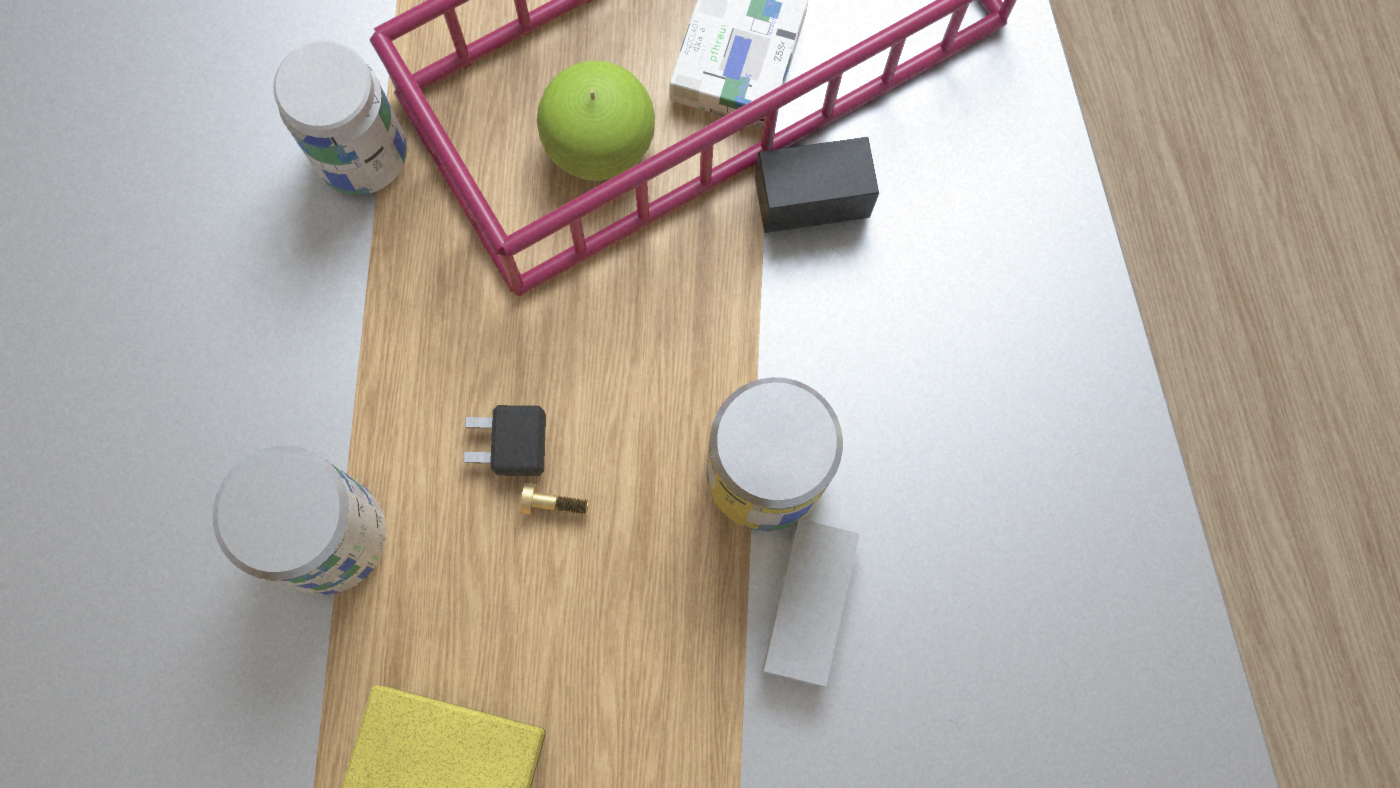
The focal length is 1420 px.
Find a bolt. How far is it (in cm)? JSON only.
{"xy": [549, 501], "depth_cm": 87.1}
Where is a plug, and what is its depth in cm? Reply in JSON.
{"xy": [512, 440], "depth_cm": 87.2}
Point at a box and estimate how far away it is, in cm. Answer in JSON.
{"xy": [816, 184], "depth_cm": 88.4}
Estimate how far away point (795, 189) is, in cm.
88.3
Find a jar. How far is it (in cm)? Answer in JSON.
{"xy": [340, 117], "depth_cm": 82.4}
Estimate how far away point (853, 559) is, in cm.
85.3
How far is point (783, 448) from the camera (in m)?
0.783
